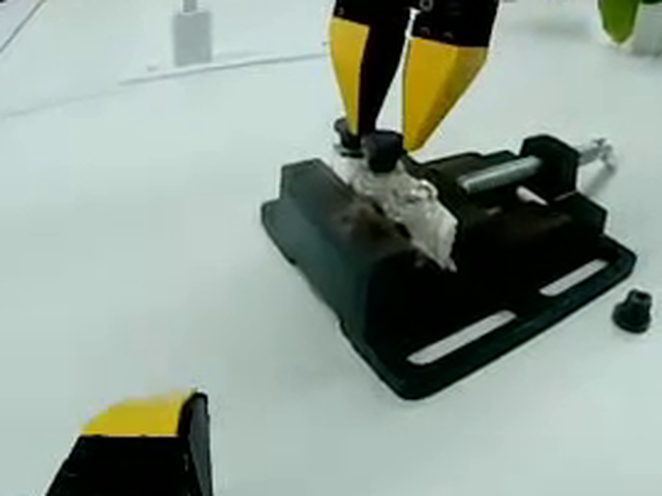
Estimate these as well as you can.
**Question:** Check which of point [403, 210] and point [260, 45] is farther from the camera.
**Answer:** Comparing point [403, 210] with point [260, 45], the object at greater depth is point [260, 45].

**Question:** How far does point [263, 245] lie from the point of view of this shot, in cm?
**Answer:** In this image, the depth of point [263, 245] is roughly 25.5 centimeters.

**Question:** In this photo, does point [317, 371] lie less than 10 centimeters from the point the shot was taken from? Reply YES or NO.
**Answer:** NO

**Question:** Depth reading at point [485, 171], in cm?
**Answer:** The camera is separated from point [485, 171] by 23.8 centimeters.

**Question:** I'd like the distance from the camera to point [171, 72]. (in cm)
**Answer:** Along the camera's viewing axis, point [171, 72] is 45.4 centimeters out.

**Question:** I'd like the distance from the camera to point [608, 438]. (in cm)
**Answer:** Point [608, 438] is at a depth of 16.0 centimeters.

